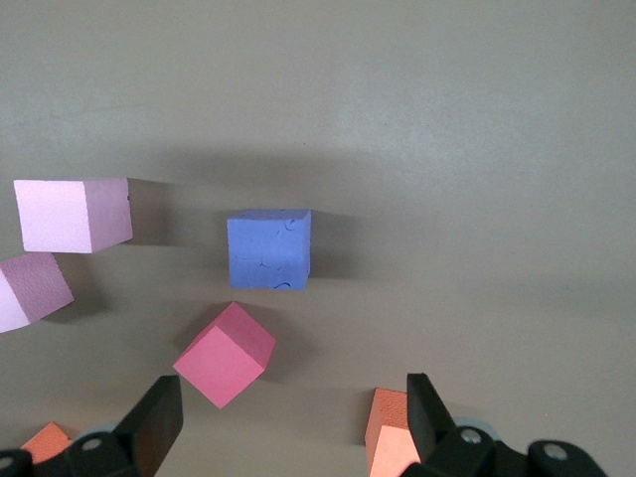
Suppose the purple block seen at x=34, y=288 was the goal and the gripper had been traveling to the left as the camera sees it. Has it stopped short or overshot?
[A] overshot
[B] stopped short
B
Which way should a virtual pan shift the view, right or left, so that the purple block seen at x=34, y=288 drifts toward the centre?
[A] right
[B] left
B
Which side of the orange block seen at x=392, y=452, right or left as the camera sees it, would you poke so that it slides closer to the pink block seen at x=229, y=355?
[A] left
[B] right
B
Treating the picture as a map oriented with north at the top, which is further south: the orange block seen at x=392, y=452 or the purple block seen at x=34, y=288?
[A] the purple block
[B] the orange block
B
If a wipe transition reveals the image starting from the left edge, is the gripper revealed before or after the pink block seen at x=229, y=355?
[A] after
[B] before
A
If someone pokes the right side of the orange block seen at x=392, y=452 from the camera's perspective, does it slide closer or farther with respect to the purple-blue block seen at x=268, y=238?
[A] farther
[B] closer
B
